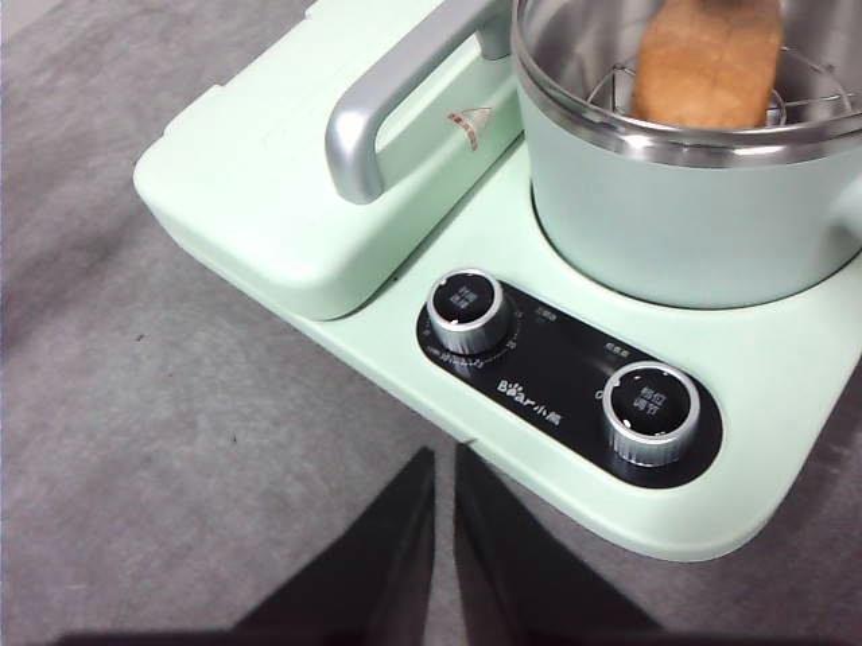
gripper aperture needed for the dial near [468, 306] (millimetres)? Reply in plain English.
To grasp the dial near [468, 306], the gripper must open about 33 mm.
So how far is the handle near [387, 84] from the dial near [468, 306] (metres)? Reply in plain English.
Measured in 3D, the distance from the handle near [387, 84] to the dial near [468, 306] is 0.102 m.
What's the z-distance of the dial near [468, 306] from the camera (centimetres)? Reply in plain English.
The range from the camera to the dial near [468, 306] is 25.2 cm.
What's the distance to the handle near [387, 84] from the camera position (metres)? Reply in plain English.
From the viewpoint of this photo, the handle near [387, 84] is 0.261 m away.
